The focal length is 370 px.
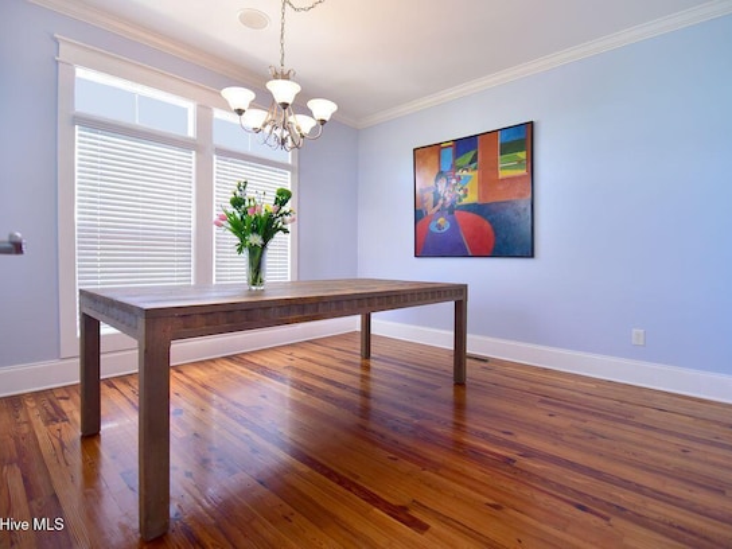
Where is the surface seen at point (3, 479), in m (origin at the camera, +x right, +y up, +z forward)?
(-1.44, -0.82, 1.53)

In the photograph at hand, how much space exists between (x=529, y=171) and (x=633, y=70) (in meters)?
0.97

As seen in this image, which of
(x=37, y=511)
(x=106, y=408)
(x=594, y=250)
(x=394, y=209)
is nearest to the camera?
(x=37, y=511)

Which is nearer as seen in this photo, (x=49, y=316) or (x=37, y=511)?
(x=37, y=511)

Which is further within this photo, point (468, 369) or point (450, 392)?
point (468, 369)

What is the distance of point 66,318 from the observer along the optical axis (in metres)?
2.69

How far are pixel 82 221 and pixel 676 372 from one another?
4.35 metres

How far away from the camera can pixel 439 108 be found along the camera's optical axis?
389 cm

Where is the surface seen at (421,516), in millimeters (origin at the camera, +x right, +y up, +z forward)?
(200, -862, 1326)

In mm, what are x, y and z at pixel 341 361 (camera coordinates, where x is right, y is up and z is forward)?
(-219, -775, 3340)

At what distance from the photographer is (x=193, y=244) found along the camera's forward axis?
3314mm

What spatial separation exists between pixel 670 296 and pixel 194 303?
3.04 meters

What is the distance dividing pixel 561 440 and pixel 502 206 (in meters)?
2.11

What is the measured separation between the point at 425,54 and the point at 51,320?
11.4ft

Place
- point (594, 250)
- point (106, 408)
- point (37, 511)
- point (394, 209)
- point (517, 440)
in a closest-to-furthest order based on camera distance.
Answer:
point (37, 511) → point (517, 440) → point (106, 408) → point (594, 250) → point (394, 209)

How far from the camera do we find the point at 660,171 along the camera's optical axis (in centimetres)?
261

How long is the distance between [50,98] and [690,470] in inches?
167

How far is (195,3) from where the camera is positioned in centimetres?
257

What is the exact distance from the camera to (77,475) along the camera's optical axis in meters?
1.58

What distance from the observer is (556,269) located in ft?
10.2

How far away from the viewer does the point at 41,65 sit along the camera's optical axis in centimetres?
257

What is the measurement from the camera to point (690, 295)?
2509 mm

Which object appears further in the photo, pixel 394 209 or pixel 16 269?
pixel 394 209
